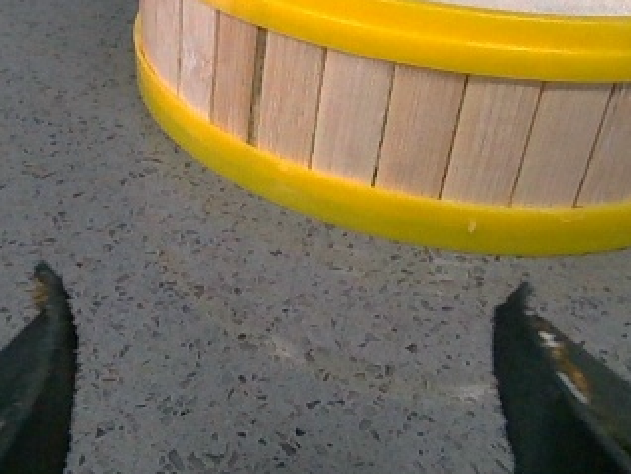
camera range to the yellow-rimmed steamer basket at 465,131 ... 20 centimetres.
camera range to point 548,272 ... 22 centimetres.
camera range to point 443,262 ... 22 centimetres.
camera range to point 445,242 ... 22 centimetres.
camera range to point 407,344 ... 19 centimetres.
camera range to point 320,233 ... 23 centimetres.
